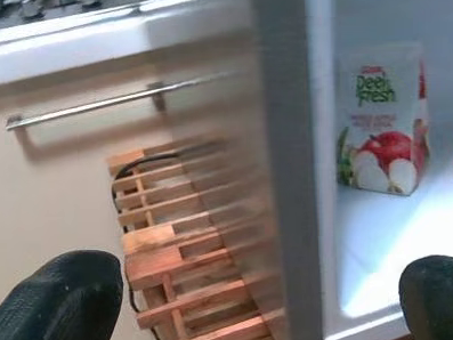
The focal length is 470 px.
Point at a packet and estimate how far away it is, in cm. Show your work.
Pixel: (381, 144)
Endpoints: (383, 45), (383, 192)
Span in pixels = 192 - 45 = 147 px
True span ≈ 11.4 cm
Depth = focal length · true span / span in pixels = 470 · 11.4 / 147 = 36.4 cm
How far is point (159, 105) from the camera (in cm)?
62.0
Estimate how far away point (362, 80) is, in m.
0.36
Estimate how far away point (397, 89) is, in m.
0.35
